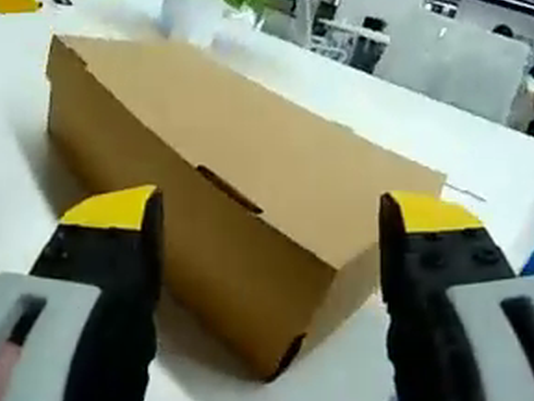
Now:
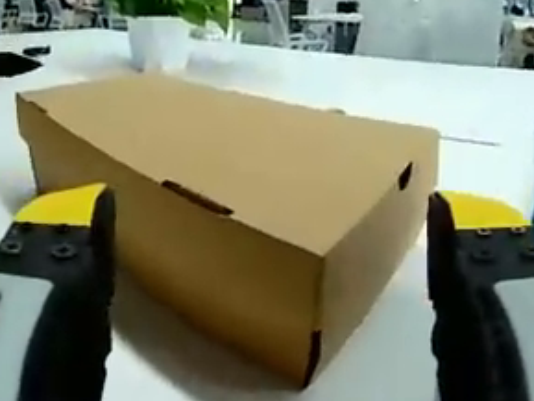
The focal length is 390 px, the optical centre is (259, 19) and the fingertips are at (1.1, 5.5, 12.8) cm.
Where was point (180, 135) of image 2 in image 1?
[212, 119]
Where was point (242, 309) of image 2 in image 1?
[238, 298]
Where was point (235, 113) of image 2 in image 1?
[264, 109]
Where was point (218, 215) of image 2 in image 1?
[249, 212]
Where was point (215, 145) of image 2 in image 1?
[245, 136]
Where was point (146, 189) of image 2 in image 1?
[173, 165]
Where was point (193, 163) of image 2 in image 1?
[219, 148]
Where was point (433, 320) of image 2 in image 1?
[387, 324]
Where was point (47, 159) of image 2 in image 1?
[66, 102]
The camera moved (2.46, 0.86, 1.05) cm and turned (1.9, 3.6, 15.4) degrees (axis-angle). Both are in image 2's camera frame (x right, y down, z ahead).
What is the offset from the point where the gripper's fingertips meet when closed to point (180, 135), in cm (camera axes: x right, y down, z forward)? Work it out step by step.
Match in image 1: (212, 119)
Lens distortion: too large to triangulate
Estimated depth ~ 22.1 cm
Right of the camera ~ -4.7 cm
Down from the camera ~ 6.9 cm
From the fingertips = (right, down, depth) - fingertips = (-4.7, 6.9, 22.1) - (1.1, 5.5, 12.8) = (-5.8, 1.4, 9.3) cm
Between the fingers? no
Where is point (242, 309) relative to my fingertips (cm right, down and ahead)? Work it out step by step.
Match in image 1: (238, 298)
Lens distortion: too large to triangulate
Estimated depth ~ 13.5 cm
Right of the camera ~ -0.7 cm
Down from the camera ~ 12.7 cm
From the fingertips = (right, down, depth) - fingertips = (-0.7, 12.7, 13.5) - (1.1, 5.5, 12.8) = (-1.8, 7.2, 0.7) cm
Between the fingers? no
